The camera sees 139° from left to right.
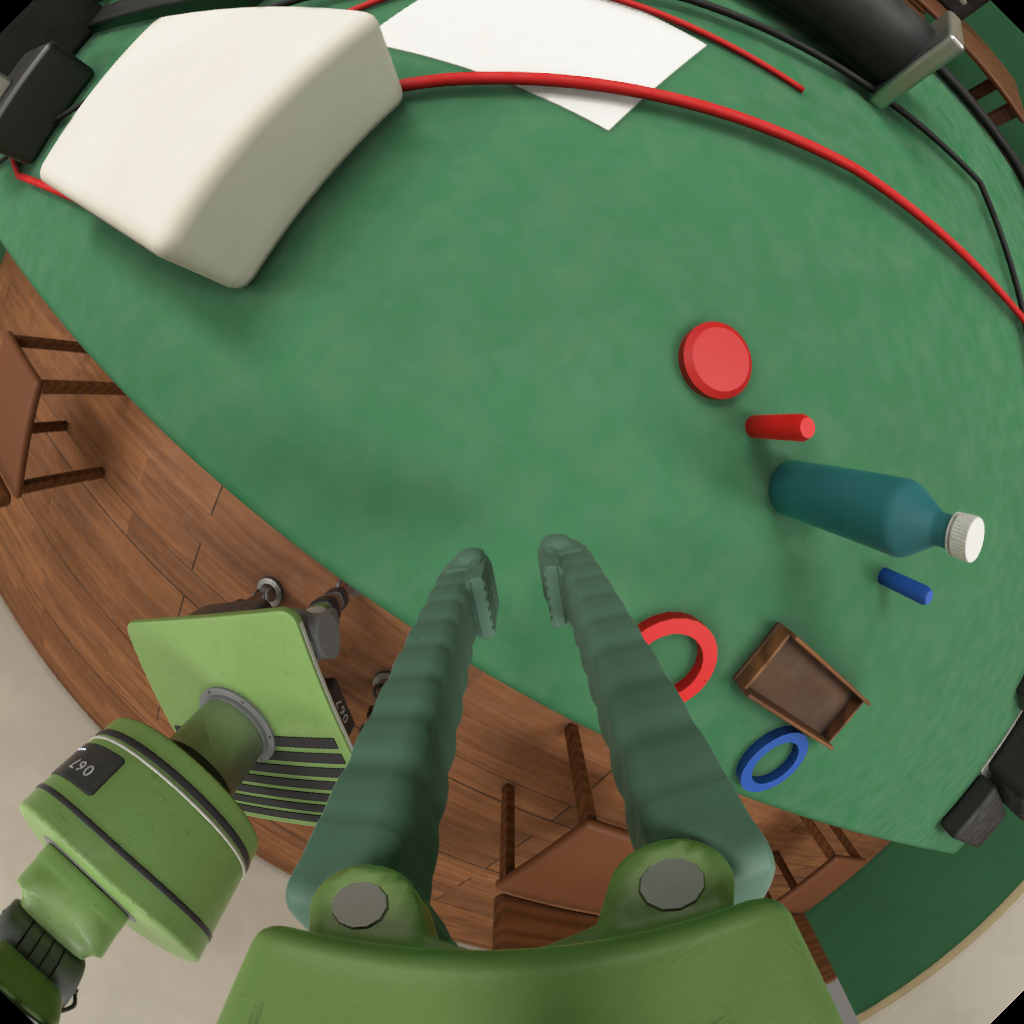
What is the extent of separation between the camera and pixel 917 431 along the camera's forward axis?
34.1cm

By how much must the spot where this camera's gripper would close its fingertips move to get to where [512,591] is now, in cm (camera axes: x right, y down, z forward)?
(-0.3, 3.4, 14.3)

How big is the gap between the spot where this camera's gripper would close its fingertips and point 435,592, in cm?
5.7

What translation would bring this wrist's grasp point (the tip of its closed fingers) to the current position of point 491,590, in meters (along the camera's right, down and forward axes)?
(-0.014, 0.005, -0.007)

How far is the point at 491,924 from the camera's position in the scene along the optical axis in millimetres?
1557

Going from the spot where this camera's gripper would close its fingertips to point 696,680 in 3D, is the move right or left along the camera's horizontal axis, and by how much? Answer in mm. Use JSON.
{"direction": "right", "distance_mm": 183}

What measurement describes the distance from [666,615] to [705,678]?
8.8 cm

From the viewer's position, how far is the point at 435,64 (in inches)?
10.57

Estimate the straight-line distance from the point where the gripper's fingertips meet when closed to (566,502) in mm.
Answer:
142

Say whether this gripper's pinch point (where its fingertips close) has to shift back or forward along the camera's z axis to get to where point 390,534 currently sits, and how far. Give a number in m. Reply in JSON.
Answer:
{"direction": "forward", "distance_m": 0.133}

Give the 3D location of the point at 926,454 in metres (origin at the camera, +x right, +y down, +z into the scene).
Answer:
(0.522, -0.072, 0.346)

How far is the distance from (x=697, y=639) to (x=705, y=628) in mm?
13

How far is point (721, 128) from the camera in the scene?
282mm

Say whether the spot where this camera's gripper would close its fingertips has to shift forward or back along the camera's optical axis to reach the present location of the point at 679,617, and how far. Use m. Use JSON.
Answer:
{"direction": "forward", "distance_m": 0.134}

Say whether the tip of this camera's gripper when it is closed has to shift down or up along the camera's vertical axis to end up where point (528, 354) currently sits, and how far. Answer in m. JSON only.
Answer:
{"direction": "up", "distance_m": 0.168}

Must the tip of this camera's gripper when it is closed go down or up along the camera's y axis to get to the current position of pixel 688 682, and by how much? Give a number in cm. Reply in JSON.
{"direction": "down", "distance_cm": 13.7}

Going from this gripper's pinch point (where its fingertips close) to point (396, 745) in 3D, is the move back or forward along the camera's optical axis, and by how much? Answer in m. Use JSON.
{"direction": "back", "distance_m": 0.145}

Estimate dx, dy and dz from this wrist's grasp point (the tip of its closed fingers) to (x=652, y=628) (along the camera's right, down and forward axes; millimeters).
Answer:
(126, 70, 133)

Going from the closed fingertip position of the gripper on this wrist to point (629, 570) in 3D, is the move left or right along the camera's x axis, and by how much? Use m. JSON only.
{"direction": "right", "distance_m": 0.103}
